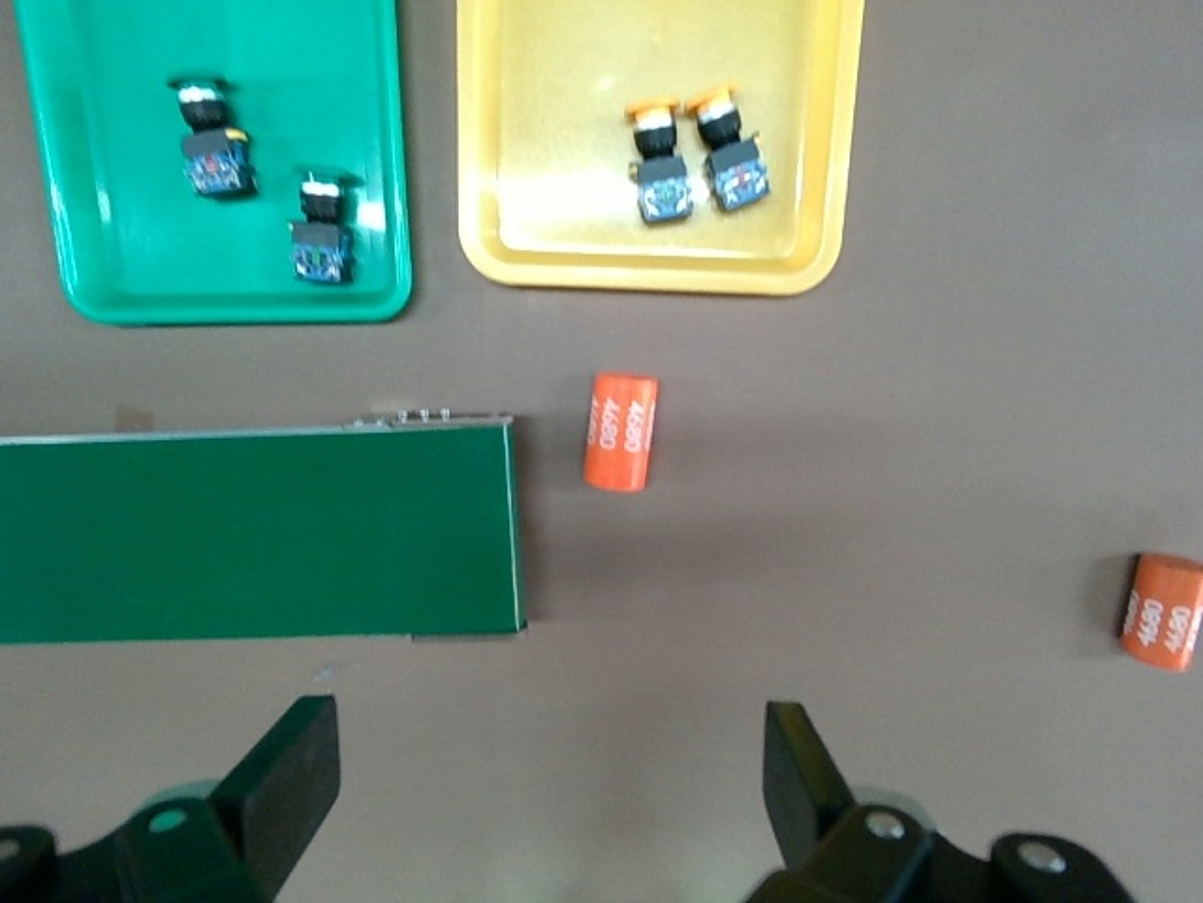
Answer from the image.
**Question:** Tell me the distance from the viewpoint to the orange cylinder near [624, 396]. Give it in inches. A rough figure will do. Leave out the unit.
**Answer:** 20

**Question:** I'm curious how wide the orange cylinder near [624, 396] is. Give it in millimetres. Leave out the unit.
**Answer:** 45

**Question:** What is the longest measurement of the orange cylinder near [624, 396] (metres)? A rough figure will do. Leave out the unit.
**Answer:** 0.09

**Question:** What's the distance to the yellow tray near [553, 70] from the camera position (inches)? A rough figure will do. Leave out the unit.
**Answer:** 20

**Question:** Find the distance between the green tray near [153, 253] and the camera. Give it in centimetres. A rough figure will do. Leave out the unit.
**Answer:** 54

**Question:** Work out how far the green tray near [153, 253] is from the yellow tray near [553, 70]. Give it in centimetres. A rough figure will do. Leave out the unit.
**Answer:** 32

